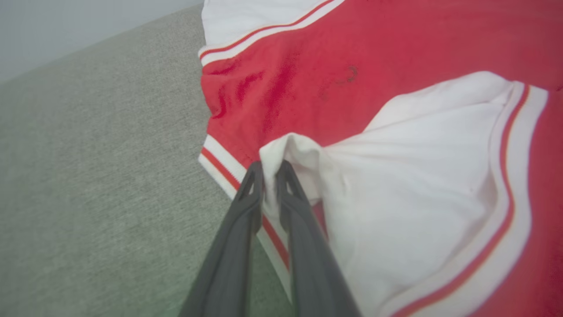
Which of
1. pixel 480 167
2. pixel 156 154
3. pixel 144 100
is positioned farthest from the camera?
pixel 144 100

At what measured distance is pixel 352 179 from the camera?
0.353 ft

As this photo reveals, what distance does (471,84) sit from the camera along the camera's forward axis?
0.418 ft

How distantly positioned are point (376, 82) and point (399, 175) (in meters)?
0.067

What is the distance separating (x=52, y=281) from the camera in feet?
0.326

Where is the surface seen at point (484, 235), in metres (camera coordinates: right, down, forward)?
(0.092, 0.038, 0.092)

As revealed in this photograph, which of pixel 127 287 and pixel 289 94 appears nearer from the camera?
pixel 127 287

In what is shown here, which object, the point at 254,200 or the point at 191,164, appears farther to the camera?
the point at 191,164

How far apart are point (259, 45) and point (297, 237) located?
0.146 metres

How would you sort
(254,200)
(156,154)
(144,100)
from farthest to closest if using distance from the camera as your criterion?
(144,100)
(156,154)
(254,200)

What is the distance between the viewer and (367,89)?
0.138 m

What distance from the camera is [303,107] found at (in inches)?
5.31

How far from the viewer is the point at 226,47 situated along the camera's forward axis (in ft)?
0.555

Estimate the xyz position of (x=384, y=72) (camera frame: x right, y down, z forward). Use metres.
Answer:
(0.070, -0.053, 0.143)

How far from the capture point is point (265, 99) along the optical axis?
0.446ft

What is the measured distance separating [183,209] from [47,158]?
0.115m

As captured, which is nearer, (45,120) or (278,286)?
(278,286)

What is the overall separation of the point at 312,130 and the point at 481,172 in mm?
88

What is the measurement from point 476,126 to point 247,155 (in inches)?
5.02

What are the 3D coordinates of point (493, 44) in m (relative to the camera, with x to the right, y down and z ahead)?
(0.153, -0.078, 0.146)

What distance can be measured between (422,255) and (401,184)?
0.032 m

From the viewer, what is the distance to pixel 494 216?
0.095 meters

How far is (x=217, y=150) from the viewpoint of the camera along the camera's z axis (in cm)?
12.4
